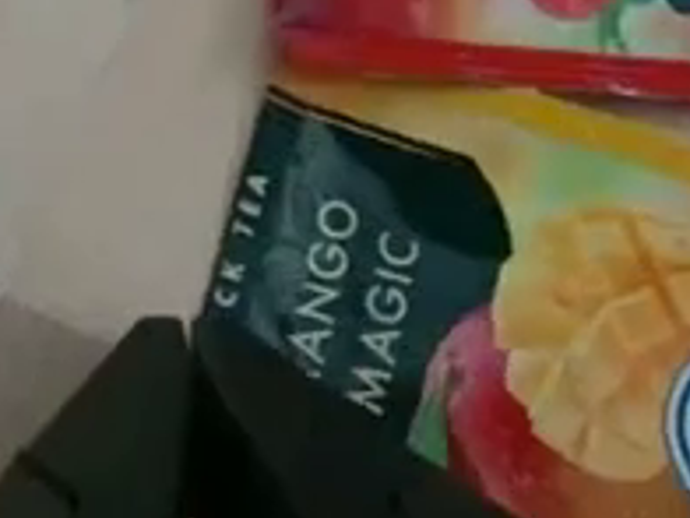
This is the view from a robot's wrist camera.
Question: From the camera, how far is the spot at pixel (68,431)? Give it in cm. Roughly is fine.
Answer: In this image, the depth of the spot at pixel (68,431) is roughly 8 centimetres.

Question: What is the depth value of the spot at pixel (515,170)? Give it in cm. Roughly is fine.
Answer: From the viewpoint of this photo, the spot at pixel (515,170) is 14 centimetres away.

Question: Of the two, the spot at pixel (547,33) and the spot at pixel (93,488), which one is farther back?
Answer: Comparing how far the spot at pixel (547,33) and the spot at pixel (93,488) are from the camera, the farther is the spot at pixel (547,33).

